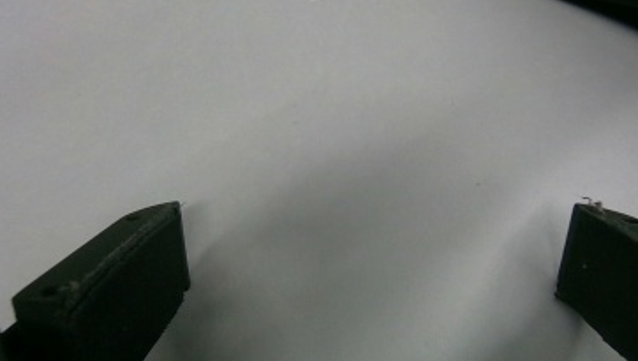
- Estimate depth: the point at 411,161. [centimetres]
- 11.9 centimetres
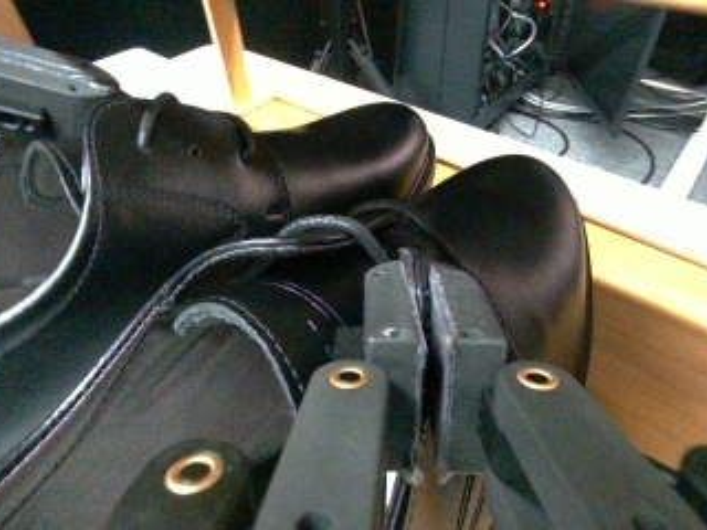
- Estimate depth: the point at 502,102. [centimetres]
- 179.1 centimetres
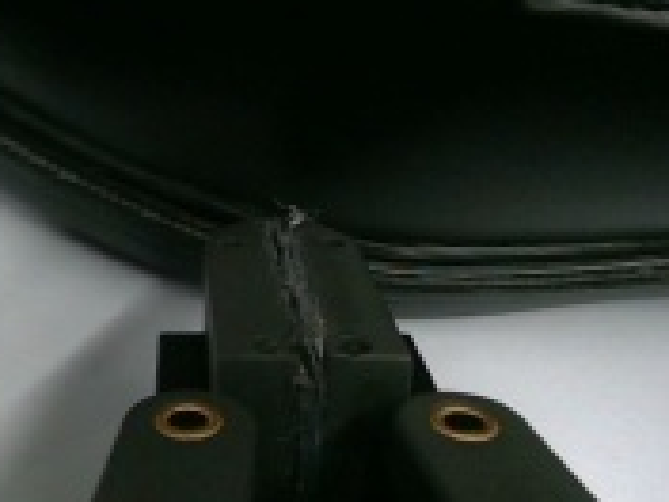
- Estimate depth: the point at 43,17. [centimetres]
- 11.7 centimetres
